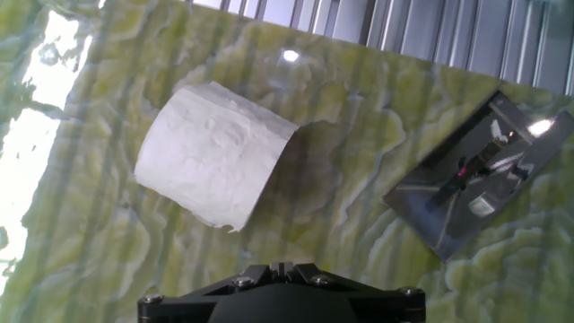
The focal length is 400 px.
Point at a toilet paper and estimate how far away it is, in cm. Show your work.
Position in the image: (216, 140)
Opposite edges: (154, 122), (265, 182)
Span in pixels = √((265 − 154)² + (182 − 122)²) = 126 px
Physical span ≈ 10.6 cm
Depth = focal length × physical span ÷ span in pixels = 400 × 10.6 ÷ 126 = 33.7 cm
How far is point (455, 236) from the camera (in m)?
0.439
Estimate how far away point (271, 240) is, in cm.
43.4
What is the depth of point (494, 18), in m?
0.469
